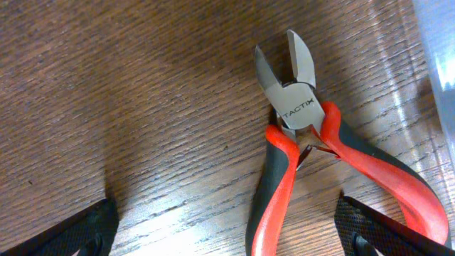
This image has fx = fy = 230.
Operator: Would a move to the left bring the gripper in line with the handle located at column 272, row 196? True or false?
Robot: False.
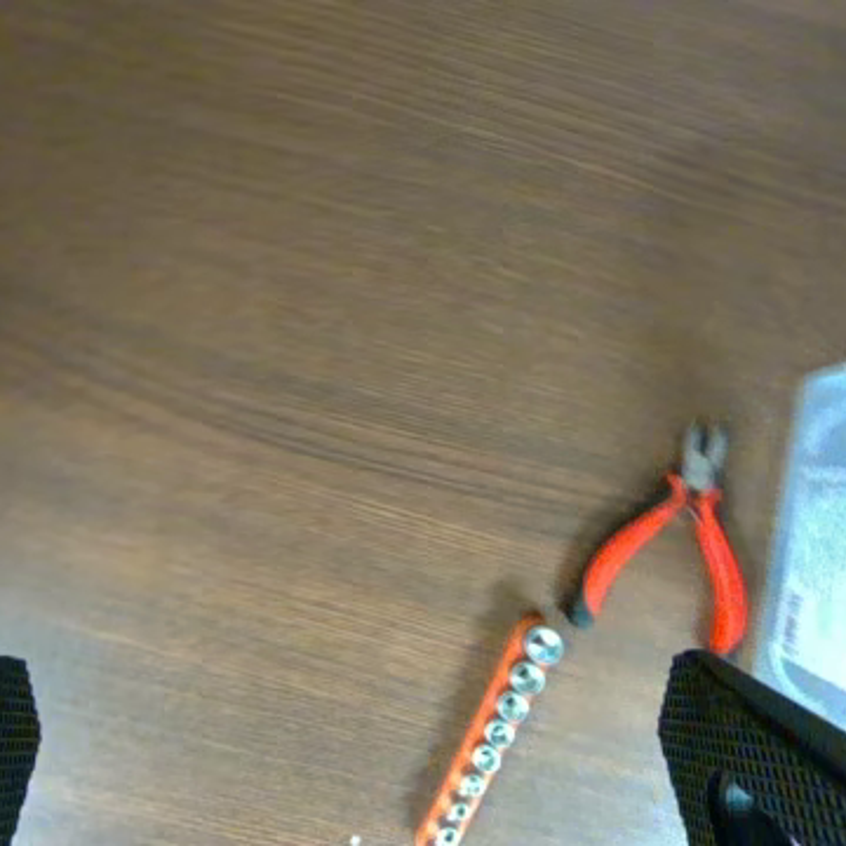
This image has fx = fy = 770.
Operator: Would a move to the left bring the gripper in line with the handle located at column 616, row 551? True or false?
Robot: False.
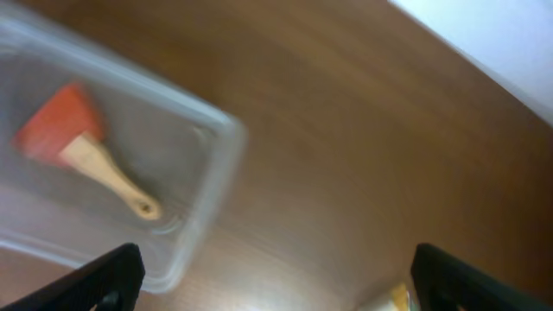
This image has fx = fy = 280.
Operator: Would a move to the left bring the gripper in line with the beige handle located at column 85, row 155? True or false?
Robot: True.
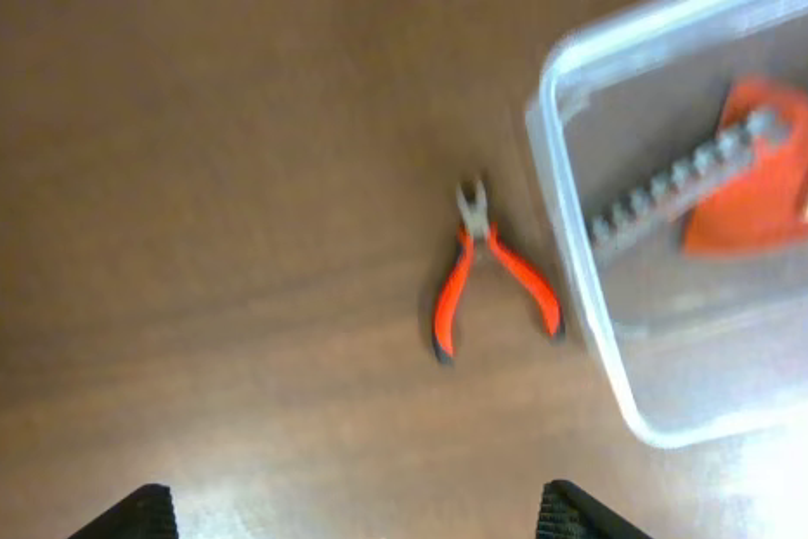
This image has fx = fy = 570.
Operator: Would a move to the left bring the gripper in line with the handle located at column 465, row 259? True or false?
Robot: False.
